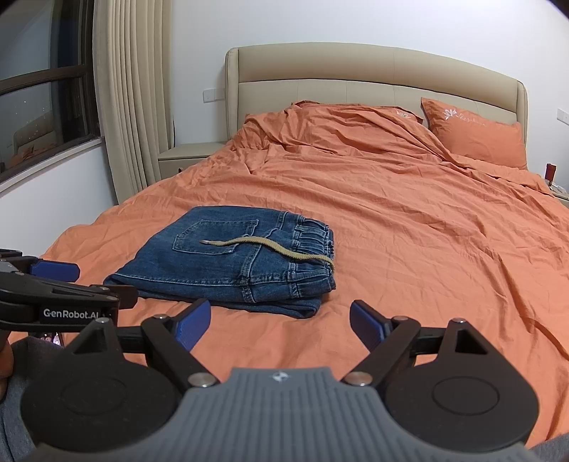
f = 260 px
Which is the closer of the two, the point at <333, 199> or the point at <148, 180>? The point at <333, 199>
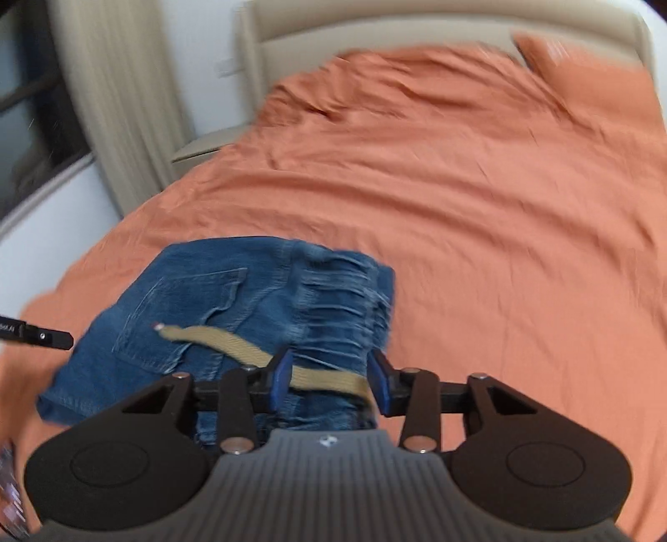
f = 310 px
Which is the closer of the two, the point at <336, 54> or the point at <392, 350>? The point at <392, 350>
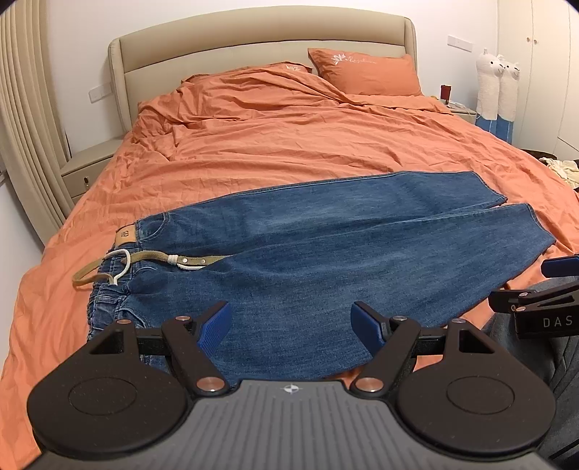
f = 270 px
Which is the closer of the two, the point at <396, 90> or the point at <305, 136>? The point at <305, 136>
